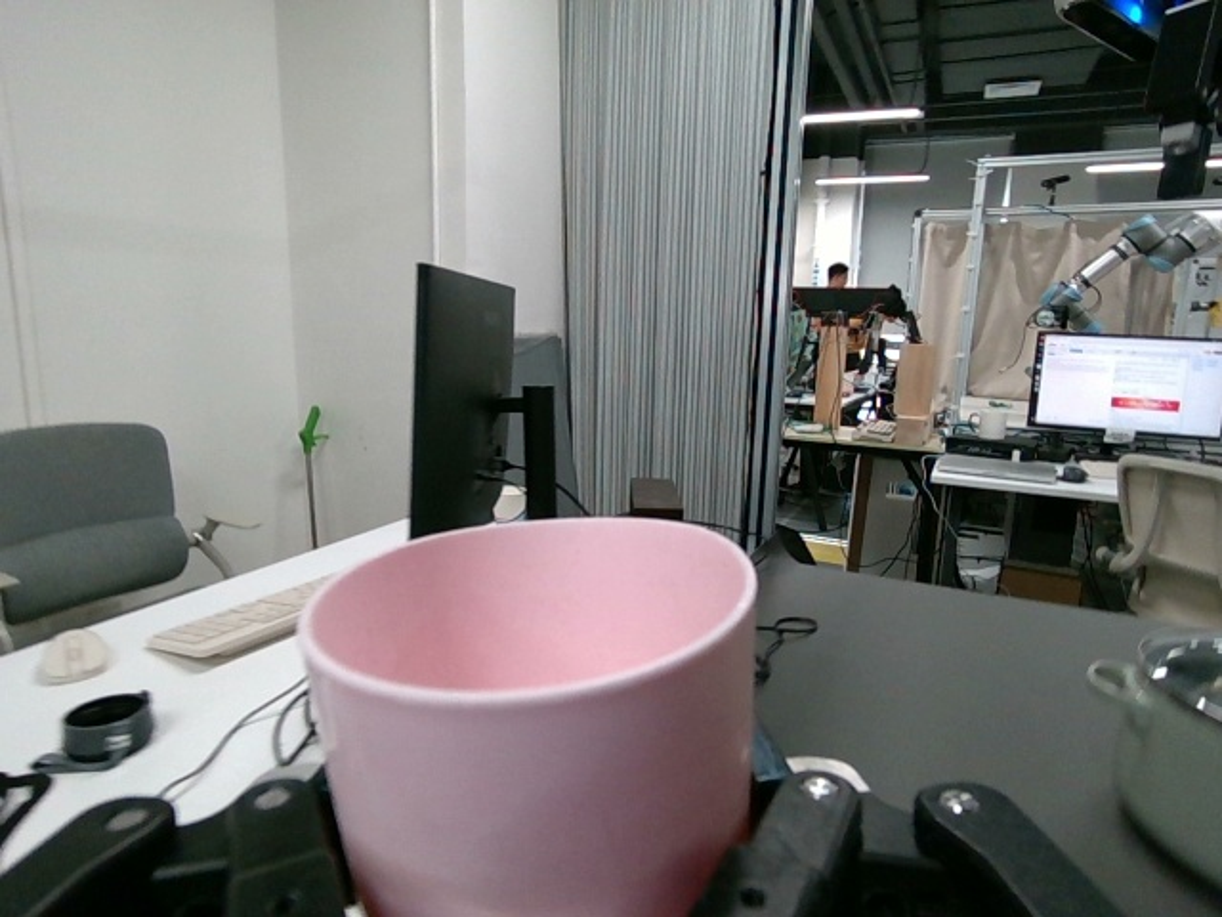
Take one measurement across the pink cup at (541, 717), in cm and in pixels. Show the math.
Actual span ≈ 5.9 cm
Opposite edges: (317, 717), (751, 717)
Span in the image = 751 - 317 = 434 px
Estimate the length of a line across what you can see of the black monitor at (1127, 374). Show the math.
Actual span ≈ 30.0 cm
Opposite edges: (1124, 431), (1129, 338)
Span in the image = √((1129 - 1124)² + (431 - 338)²) = 93 px
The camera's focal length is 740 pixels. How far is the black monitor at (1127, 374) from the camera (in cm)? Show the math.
Depth = focal length · actual span / span in the image = 740 · 30.0 / 93 = 238.7 cm
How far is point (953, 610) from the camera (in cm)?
110.4
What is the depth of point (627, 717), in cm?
8.7
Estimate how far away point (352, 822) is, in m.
0.098
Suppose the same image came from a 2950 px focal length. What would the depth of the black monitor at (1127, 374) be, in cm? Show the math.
Depth = focal length · actual span / span in the image = 2950 · 30.0 / 93 = 951.6 cm
